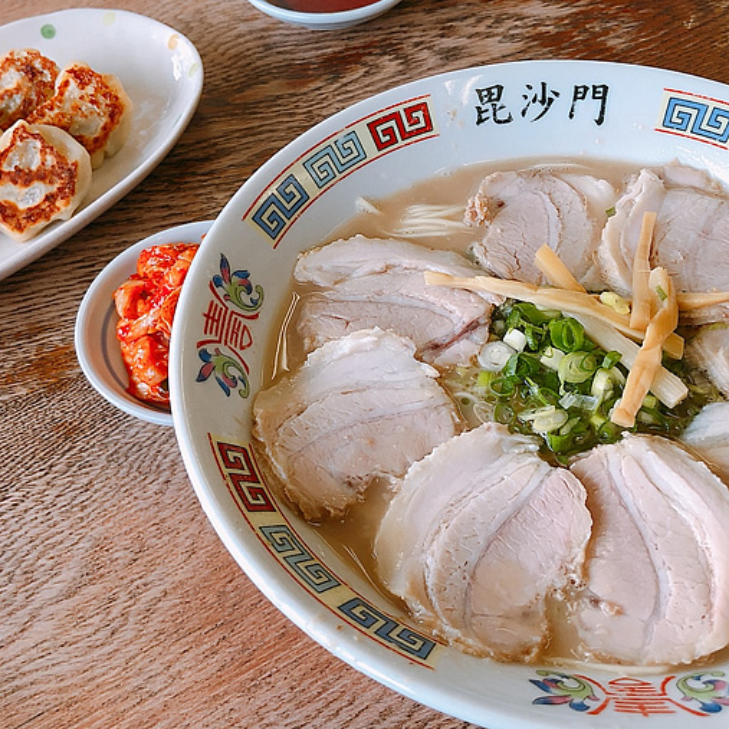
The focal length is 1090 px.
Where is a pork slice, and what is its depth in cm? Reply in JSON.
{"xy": [483, 541], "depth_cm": 31.9}
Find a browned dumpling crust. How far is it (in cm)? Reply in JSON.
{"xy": [29, 181], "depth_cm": 43.1}
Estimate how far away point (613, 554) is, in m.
0.32
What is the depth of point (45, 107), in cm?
45.8
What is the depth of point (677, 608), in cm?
30.4
